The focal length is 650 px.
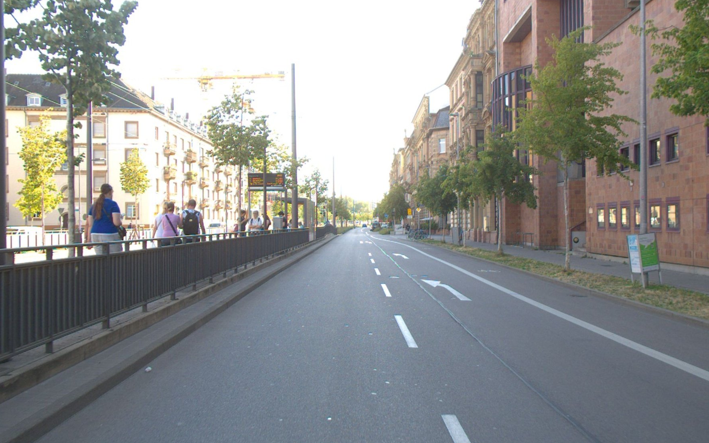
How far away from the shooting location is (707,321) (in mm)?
10571

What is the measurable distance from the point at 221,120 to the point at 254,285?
6857mm

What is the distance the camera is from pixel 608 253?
81.9ft

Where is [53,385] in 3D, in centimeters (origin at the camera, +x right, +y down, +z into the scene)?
(-260, 135, 562)

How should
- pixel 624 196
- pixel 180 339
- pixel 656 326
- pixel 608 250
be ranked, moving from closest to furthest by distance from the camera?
1. pixel 180 339
2. pixel 656 326
3. pixel 624 196
4. pixel 608 250

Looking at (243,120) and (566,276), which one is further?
(243,120)

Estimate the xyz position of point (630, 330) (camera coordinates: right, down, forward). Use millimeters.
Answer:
(4274, 1615, 10027)

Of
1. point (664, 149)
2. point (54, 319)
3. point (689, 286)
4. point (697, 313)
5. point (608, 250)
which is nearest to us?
point (54, 319)

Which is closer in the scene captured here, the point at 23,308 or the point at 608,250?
the point at 23,308

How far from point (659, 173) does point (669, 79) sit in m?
11.4

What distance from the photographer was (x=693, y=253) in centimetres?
1844

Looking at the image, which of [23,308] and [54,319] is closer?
[23,308]

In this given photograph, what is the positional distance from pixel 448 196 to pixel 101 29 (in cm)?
4264

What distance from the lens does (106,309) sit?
24.3 feet

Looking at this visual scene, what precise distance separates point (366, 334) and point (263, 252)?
1177 cm

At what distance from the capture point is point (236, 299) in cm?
1249

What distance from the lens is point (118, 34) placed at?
846 centimetres

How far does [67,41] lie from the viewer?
7921 millimetres

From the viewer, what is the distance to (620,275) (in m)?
17.9

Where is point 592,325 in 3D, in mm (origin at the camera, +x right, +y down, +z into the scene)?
(3835, 1603, 10439)

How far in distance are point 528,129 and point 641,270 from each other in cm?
617

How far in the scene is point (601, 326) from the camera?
10412mm

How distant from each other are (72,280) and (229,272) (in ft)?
30.6
